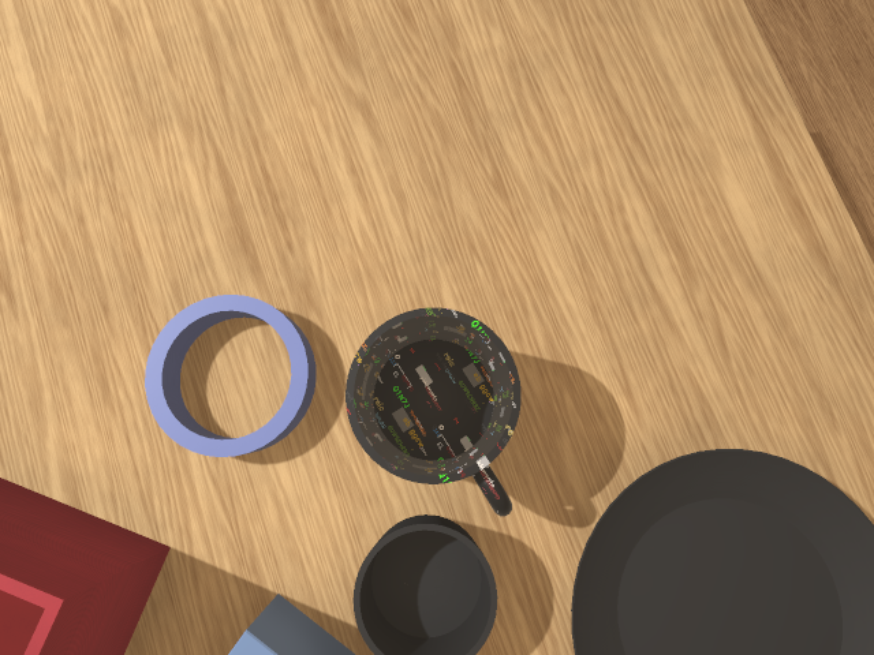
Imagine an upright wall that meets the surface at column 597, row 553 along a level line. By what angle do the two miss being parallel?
64 deg
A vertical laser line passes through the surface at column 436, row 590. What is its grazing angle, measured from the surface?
90 deg
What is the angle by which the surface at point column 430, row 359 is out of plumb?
90 deg
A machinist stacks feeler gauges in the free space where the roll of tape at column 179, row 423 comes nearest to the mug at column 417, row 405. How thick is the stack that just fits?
1.3 inches
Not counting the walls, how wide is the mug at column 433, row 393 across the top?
3.0 inches
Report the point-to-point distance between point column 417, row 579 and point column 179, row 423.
6.5 inches
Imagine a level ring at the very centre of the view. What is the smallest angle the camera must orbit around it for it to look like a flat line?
81 deg
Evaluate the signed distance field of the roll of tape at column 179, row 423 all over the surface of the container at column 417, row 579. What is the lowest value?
3.3 inches
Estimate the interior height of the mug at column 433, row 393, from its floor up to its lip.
3.2 inches
